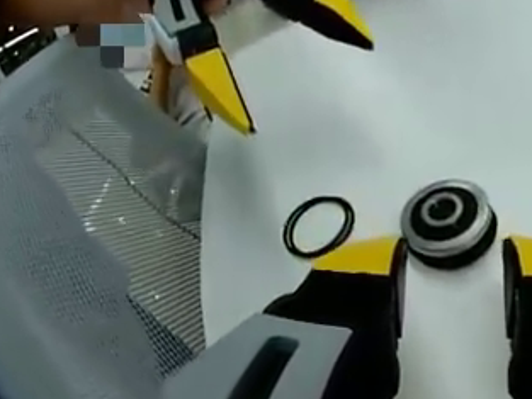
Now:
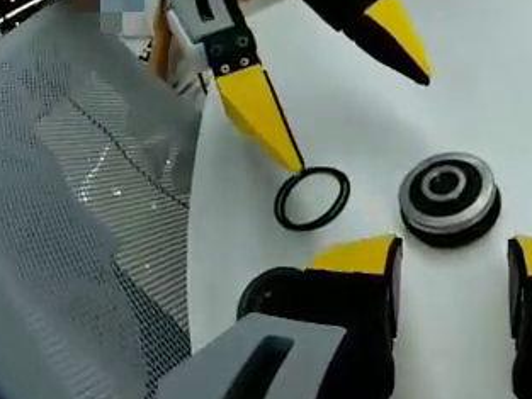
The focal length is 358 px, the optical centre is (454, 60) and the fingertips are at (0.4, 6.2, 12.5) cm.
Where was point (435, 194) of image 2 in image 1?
[434, 219]
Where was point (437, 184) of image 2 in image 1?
[436, 210]
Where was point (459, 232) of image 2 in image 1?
[457, 254]
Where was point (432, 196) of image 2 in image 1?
[431, 221]
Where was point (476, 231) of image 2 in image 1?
[473, 253]
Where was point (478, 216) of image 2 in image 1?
[475, 239]
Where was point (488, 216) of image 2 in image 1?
[485, 239]
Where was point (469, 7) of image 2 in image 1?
[461, 31]
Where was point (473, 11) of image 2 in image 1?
[465, 35]
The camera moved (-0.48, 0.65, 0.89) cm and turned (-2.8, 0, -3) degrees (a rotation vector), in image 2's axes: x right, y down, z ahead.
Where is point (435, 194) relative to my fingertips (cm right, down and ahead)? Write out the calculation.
Same point in image 1: (434, 219)
Lens distortion: too large to triangulate
Depth by eye ~ 14.0 cm
Right of the camera ~ -0.7 cm
Down from the camera ~ 5.5 cm
From the fingertips = (right, down, depth) - fingertips = (-0.7, 5.5, 14.0) - (0.4, 6.2, 12.5) = (-1.1, -0.7, 1.5) cm
Between the fingers? maybe
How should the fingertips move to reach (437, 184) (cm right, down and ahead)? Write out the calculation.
Same point in image 1: (436, 210)
Lens distortion: small
Corrected for the turn = (436, 210) rotated by (2.8, 0, 3) degrees = (429, 189)
Parallax in x = 429 - 437 = -8 px, too small to triangulate
Depth by eye ~ 14.4 cm
Right of the camera ~ -0.7 cm
Down from the camera ~ 5.2 cm
From the fingertips = (right, down, depth) - fingertips = (-0.7, 5.2, 14.4) - (0.4, 6.2, 12.5) = (-1.1, -1.0, 1.9) cm
Between the fingers? no
